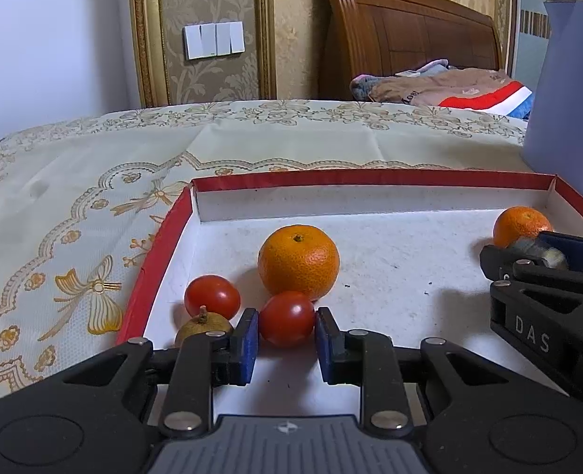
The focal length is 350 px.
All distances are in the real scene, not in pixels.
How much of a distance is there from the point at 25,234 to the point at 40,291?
92 millimetres

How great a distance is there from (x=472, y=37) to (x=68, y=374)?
2270 millimetres

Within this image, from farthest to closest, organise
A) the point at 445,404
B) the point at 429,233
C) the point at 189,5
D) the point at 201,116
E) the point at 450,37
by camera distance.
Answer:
1. the point at 450,37
2. the point at 189,5
3. the point at 201,116
4. the point at 429,233
5. the point at 445,404

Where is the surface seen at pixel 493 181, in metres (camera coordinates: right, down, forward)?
(0.166, -0.045, 0.253)

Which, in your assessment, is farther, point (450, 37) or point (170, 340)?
point (450, 37)

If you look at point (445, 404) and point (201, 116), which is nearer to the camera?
point (445, 404)

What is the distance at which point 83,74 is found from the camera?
69.0cm

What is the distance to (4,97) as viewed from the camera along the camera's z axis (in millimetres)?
565

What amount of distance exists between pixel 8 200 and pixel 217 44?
700mm

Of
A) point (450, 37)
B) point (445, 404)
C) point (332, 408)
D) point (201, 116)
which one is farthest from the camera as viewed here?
point (450, 37)

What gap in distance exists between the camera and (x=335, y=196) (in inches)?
9.77

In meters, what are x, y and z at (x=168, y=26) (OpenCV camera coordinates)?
(-0.295, -0.507, 0.704)

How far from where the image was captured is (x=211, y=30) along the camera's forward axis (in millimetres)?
778

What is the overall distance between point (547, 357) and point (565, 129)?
13.79 inches

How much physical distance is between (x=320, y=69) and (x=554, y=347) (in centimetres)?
121.8

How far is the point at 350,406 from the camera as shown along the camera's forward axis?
0.14 meters

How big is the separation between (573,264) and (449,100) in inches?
39.05

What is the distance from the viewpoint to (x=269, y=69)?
952 millimetres

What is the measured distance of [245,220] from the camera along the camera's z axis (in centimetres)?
24.9

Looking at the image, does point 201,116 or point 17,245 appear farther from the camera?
point 201,116

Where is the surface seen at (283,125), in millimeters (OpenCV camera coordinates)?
(-10, -141, 432)

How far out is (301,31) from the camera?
1.01 meters

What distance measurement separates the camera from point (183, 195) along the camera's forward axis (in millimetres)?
220
